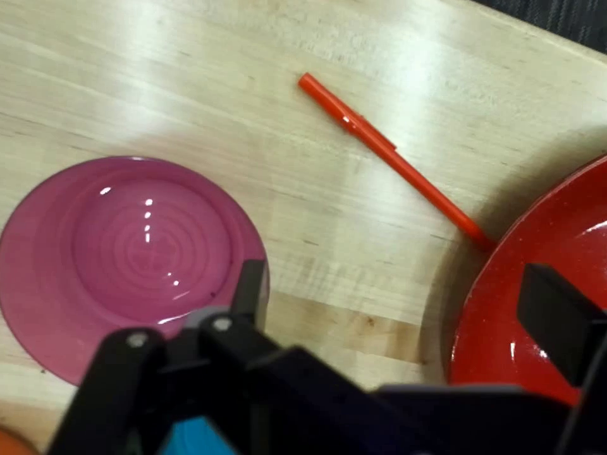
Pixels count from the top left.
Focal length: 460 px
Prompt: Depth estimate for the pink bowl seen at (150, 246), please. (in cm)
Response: Looks like 24.9 cm.

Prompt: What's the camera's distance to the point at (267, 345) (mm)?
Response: Maybe 104 mm.

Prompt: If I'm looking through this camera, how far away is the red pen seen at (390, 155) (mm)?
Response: Roughly 249 mm.

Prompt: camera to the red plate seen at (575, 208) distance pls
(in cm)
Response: I'd say 25.7 cm.

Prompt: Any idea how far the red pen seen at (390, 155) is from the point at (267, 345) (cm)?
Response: 16.8 cm

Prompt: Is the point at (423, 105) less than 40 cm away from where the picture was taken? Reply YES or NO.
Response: YES

